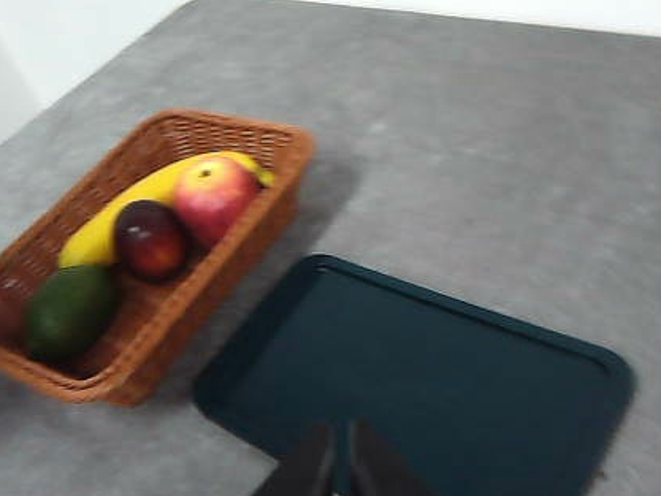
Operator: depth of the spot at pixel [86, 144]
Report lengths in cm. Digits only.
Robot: 82.0
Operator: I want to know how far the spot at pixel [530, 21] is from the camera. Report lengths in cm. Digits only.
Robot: 79.4
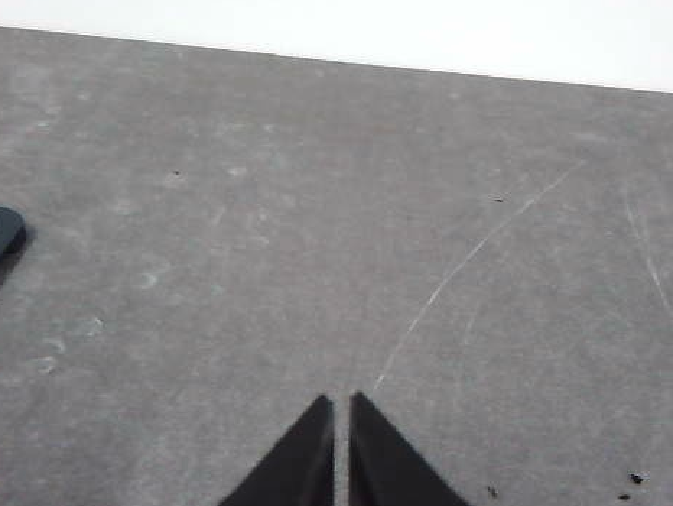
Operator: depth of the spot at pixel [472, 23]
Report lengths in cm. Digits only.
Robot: 70.0
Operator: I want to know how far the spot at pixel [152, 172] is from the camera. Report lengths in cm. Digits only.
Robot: 45.4
